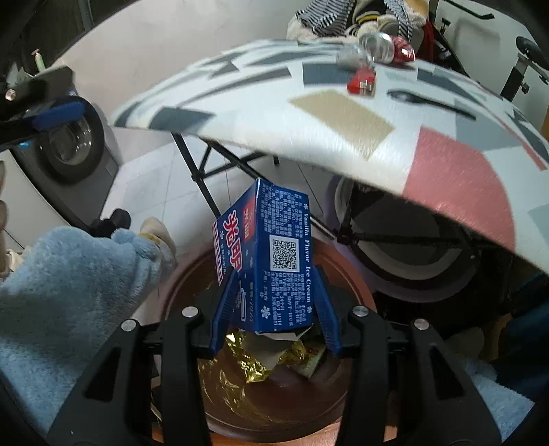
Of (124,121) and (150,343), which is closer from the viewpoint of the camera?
(150,343)

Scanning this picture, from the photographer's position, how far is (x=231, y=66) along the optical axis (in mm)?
297

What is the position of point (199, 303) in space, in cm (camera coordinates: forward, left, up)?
(8.3, 3.3, -3.6)

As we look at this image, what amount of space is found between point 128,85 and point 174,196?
77.3cm

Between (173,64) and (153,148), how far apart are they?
1.883ft

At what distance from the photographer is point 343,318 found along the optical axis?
7.3 cm

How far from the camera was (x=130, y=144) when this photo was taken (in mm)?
1092

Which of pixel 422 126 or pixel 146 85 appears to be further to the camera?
pixel 146 85

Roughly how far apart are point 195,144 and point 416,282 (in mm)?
1204

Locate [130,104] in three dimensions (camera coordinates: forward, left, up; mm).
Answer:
(305, 293, 233)

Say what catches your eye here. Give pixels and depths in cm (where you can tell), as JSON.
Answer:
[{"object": "round brown bin", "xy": [178, 292], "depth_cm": 24.5}, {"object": "fluffy blue sleeve", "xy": [68, 292]}, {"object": "crumpled gold foil wrapper", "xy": [247, 357]}, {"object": "blue ice cream box", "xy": [274, 250], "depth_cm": 10.9}, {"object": "washing machine", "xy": [72, 144]}]

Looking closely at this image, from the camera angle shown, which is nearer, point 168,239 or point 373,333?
point 373,333

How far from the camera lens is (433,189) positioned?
88 mm

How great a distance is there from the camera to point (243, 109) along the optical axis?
0.507ft

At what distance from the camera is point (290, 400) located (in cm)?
25.4

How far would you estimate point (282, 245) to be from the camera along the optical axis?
0.370ft

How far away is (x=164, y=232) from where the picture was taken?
2.170 feet

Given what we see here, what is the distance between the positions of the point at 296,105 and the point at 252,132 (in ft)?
0.14
